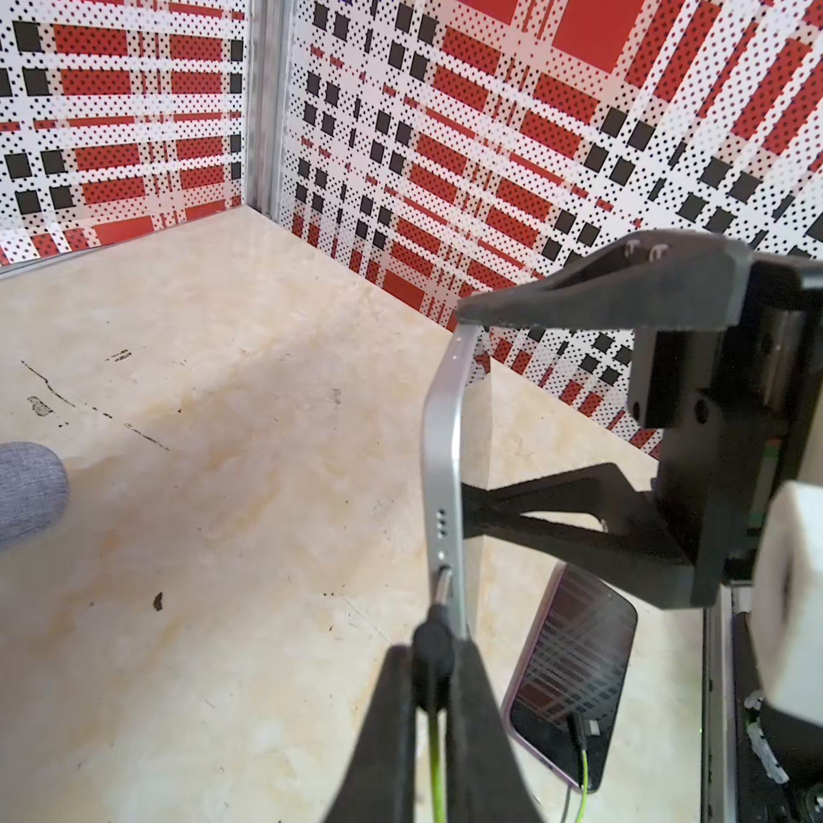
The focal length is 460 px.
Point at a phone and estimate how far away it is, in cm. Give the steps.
Pixel: (569, 675)
Edge pixels: (518, 664), (622, 688)
Apparent span = √((622 - 518)² + (688 - 664)²) = 107 px
Physical span ≈ 8.4 cm
Depth = focal length · physical span / apparent span = 460 · 8.4 / 107 = 36.1 cm
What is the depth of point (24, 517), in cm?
28.1
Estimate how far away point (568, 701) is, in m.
0.33
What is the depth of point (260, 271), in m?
0.57
